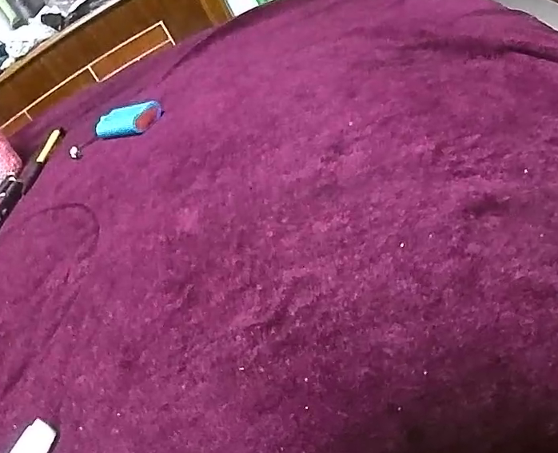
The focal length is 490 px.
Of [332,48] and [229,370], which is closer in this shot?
[229,370]

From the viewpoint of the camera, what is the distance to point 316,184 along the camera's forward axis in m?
0.243

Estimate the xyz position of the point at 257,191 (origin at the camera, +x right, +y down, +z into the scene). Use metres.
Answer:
(-0.011, -0.019, 0.259)

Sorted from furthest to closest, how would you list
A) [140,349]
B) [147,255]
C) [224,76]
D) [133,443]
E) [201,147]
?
[224,76], [201,147], [147,255], [140,349], [133,443]

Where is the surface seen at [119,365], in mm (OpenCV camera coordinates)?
(-70, 58, 199)

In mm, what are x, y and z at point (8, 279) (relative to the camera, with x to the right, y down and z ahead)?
(-198, 29, 321)

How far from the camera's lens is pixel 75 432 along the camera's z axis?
179 mm

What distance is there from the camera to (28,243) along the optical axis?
1.150 feet

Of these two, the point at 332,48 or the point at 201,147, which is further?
the point at 332,48

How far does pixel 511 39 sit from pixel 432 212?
0.167 metres

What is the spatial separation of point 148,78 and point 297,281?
44.4 centimetres

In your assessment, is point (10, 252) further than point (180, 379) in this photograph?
Yes

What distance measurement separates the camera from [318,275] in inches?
7.55

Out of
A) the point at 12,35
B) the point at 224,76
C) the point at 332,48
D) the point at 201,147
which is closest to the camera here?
the point at 201,147

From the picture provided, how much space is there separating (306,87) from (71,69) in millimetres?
984

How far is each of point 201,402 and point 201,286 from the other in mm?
62

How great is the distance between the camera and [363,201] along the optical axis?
0.714ft

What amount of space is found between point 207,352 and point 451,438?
10.0 cm

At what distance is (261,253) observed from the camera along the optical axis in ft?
0.713

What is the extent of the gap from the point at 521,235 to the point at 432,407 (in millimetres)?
77

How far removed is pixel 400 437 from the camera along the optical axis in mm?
127

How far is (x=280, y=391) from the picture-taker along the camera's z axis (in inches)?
6.14

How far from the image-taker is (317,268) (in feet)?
0.640
